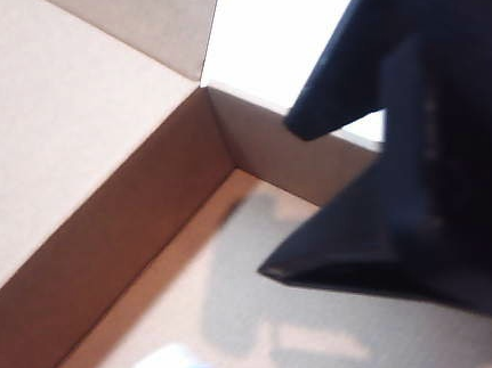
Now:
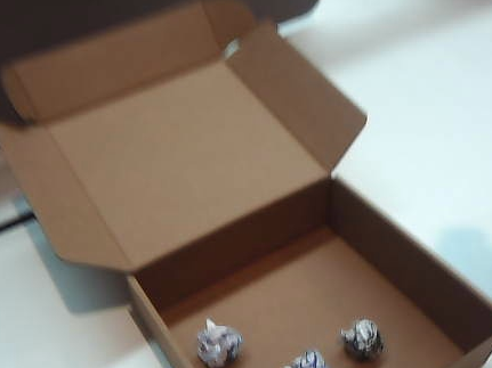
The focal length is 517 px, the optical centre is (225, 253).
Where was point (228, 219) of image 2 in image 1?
[39, 238]
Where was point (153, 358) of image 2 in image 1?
out of view
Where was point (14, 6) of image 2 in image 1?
out of view
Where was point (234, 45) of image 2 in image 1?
out of view
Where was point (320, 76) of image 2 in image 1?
out of view
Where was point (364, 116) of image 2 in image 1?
out of view
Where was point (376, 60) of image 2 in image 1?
out of view
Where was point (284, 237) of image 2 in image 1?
[173, 218]
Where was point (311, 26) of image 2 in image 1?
out of view
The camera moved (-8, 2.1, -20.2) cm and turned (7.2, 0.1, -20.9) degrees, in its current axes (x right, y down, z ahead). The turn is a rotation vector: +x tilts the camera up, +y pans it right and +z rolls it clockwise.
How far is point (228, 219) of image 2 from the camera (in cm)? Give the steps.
Match in image 1: (39, 238)
Lens distortion: small
With the camera's turn undone = (39, 238) rotated by (-7.2, -0.1, 20.9) degrees = (45, 236)
Parallax in x = 45 - 228 = -183 px
Pixels from centre = 45 - 225 = -180 px
Depth = (focal length * move right - pixels from centre * move ahead) / parallax = (517 * (-8) - (-180) * (-20.2)) / (-183) = (-4136 - 3636) / (-183) = -7772 / (-183) = 42.5 cm
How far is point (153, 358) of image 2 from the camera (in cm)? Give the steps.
Match in image 1: out of view, so can't triangulate
Depth ≈ 41.6 cm
